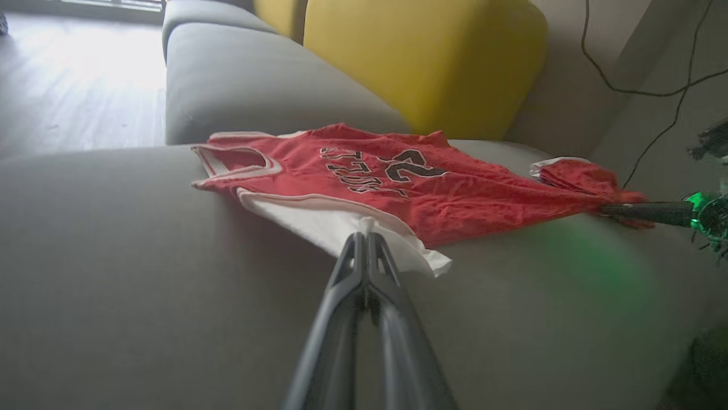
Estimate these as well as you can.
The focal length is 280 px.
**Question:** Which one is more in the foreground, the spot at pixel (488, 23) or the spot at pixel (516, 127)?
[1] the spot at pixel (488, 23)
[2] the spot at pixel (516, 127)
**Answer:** [1]

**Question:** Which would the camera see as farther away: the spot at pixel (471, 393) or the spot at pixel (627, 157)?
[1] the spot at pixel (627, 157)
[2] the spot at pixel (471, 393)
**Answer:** [1]

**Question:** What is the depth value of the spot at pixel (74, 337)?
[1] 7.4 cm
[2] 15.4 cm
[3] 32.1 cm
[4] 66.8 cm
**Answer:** [2]

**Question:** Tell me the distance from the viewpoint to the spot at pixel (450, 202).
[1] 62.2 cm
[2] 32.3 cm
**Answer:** [2]

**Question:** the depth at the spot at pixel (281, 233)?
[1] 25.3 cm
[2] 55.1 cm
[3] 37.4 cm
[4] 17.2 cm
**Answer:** [1]

